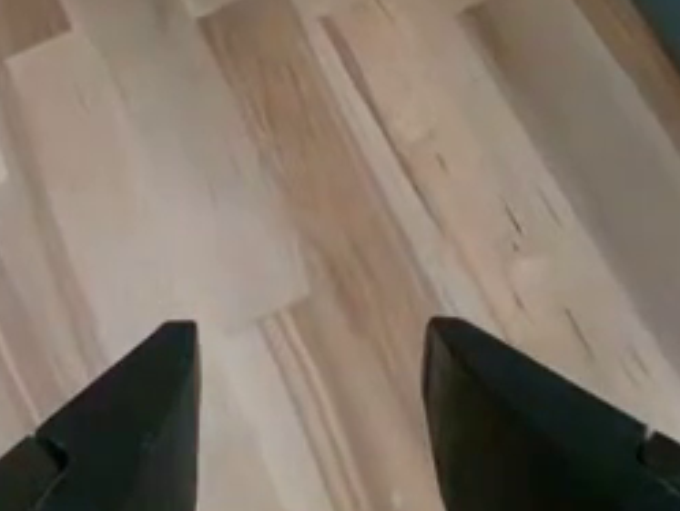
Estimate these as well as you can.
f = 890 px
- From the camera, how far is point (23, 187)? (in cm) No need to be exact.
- Somewhere near 32 cm.
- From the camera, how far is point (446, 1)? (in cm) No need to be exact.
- Somewhere near 34 cm.
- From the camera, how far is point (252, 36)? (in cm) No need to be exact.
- Somewhere near 34 cm.
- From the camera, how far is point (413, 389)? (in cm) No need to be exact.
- Somewhere near 31 cm.
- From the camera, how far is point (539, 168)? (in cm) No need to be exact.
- Somewhere near 33 cm.
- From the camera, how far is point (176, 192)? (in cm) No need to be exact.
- Somewhere near 32 cm.
